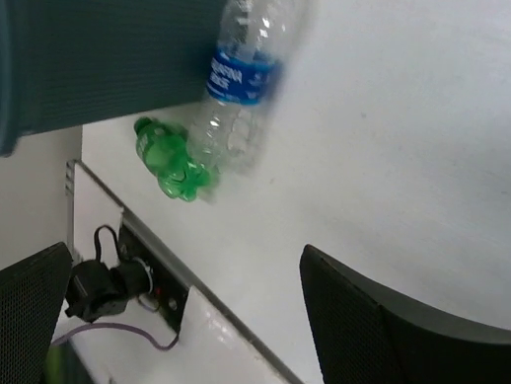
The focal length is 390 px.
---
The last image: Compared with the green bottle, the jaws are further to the right in the image.
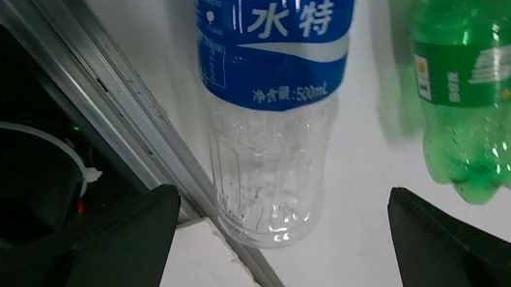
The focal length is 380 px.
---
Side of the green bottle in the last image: right.
